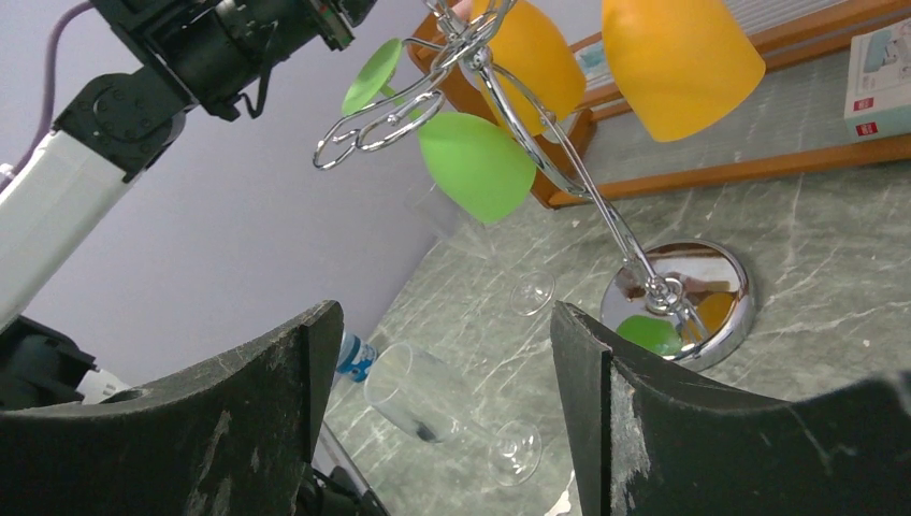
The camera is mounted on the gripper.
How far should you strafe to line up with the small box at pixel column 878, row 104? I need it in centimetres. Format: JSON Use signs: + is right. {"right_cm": 34.4}
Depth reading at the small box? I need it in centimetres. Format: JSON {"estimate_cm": 37.8}
